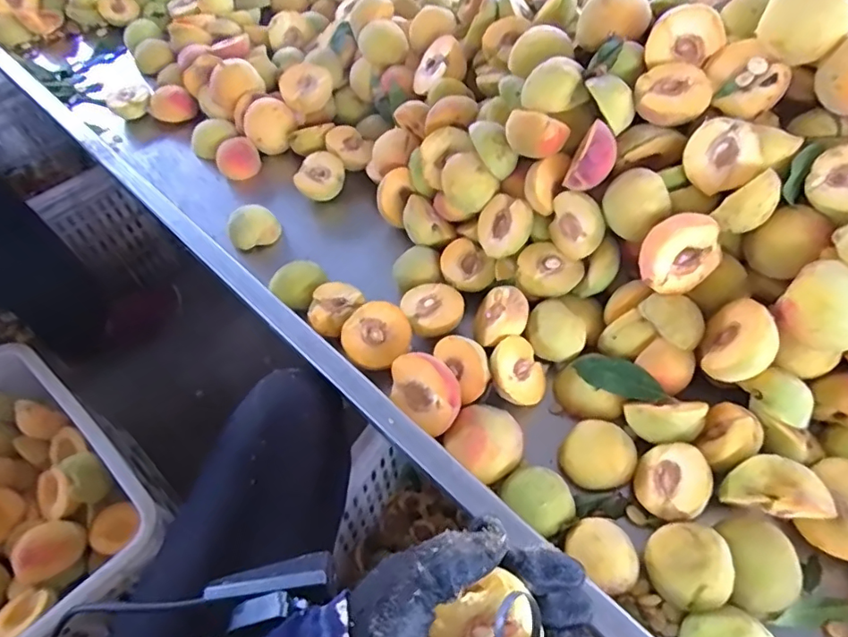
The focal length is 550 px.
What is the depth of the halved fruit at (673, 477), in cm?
42.2
